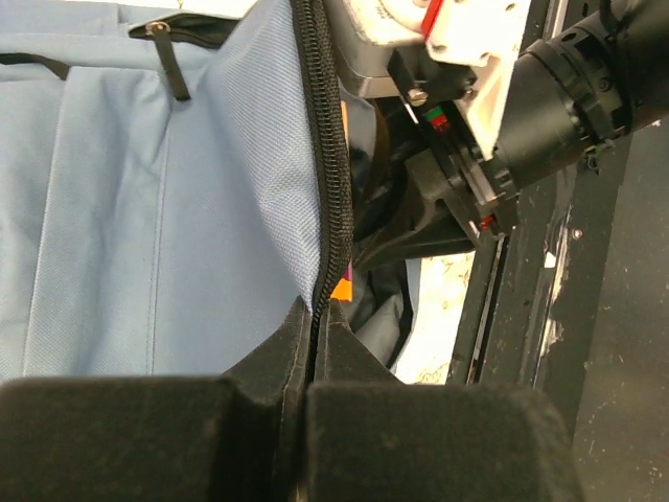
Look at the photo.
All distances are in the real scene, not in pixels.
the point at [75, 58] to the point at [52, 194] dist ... 3.9 in
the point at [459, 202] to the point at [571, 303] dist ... 12.4 in
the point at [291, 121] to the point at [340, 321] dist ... 2.8 in
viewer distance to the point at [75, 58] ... 10.8 in
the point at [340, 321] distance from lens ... 4.7 in
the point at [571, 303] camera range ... 16.7 in
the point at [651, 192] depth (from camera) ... 18.2 in
